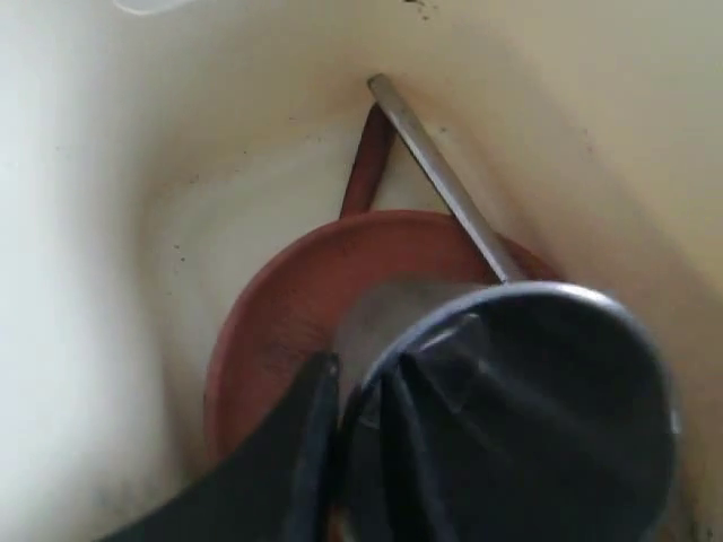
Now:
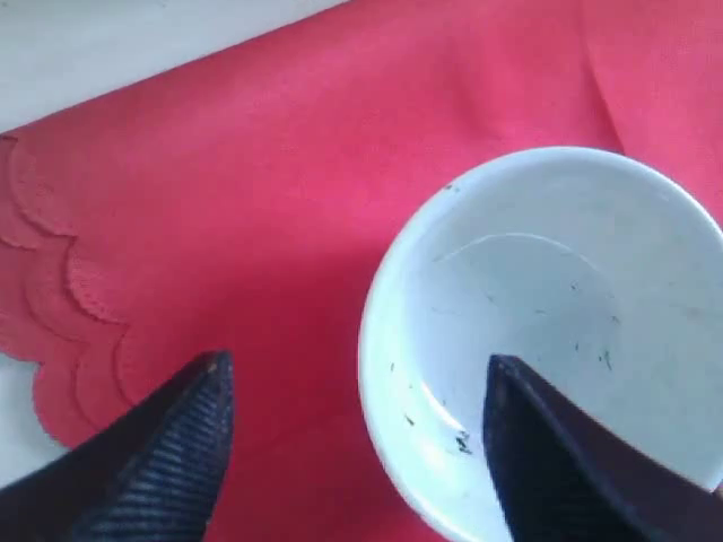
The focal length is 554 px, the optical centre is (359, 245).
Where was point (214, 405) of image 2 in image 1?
on the gripper
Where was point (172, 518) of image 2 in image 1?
on the gripper
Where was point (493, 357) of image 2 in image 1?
on the gripper
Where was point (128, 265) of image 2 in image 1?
out of view
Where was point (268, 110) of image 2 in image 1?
out of view
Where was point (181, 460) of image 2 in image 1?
on the gripper
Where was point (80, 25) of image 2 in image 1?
out of view
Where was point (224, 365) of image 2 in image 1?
on the gripper
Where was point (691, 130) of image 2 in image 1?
out of view
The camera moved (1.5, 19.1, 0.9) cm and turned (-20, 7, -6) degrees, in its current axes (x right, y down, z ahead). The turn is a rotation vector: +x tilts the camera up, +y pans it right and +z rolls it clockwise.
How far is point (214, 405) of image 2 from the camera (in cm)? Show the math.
Match in image 1: it moves with the camera, so can't triangulate
Depth ~ 10.3 cm
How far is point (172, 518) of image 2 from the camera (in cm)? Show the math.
Match in image 1: it moves with the camera, so can't triangulate
Depth ~ 8.5 cm
